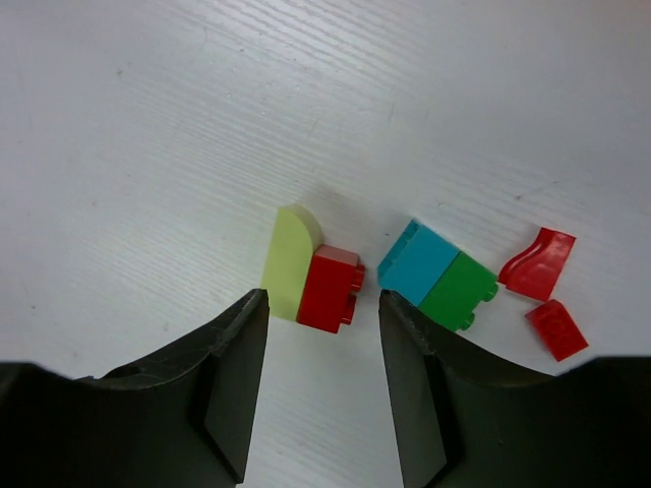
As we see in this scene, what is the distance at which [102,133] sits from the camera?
0.674 ft

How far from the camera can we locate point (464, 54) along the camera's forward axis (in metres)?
0.179

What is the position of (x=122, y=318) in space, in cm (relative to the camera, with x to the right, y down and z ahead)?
(-11.0, 4.2, 22.0)

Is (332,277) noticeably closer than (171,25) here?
Yes

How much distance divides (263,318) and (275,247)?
1.37 inches

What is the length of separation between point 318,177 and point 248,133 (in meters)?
0.041

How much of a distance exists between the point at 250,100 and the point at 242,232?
6.5 centimetres

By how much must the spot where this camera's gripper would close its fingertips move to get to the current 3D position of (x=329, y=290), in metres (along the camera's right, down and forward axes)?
(0.003, 0.000, 0.022)

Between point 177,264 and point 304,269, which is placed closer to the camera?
point 304,269

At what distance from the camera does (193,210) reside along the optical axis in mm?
205

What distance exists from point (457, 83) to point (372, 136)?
44 millimetres

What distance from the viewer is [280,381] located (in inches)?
8.40

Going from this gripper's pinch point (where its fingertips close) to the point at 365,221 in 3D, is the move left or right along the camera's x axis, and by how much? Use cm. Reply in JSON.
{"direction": "right", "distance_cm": 2.1}

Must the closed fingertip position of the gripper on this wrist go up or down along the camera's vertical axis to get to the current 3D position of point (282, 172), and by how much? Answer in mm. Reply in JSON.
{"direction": "up", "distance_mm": 55}

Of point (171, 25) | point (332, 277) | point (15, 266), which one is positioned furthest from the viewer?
point (15, 266)

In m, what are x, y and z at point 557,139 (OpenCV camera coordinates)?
(0.106, -0.046, 0.179)

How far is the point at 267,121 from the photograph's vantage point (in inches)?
7.64

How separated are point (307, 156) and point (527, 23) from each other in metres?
0.113

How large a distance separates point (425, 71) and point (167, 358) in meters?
0.162

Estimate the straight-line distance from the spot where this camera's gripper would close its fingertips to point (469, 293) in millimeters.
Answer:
62

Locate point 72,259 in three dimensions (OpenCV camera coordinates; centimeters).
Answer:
(-13.7, 1.0, 21.8)

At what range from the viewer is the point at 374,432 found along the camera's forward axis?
0.691 ft

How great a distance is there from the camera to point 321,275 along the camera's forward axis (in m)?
0.170

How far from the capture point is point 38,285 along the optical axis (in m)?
0.223

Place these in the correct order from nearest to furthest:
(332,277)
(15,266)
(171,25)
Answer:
(332,277) < (171,25) < (15,266)

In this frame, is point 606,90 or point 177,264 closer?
point 606,90

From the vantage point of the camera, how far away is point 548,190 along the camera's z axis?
7.18 inches
